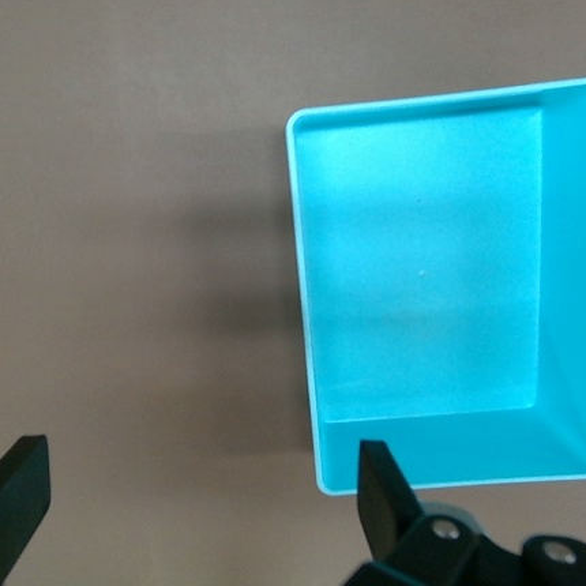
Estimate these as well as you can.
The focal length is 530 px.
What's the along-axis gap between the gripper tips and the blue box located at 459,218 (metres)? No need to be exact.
0.33m
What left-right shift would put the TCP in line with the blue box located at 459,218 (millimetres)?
214mm right
